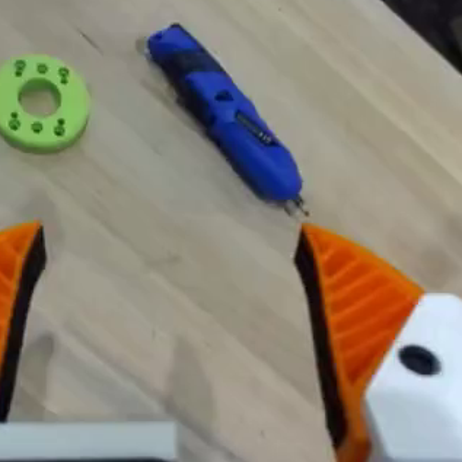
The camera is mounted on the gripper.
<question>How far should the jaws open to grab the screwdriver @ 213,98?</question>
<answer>Approximately 1.9 in</answer>
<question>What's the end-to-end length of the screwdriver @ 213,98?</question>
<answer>Approximately 9.0 in</answer>
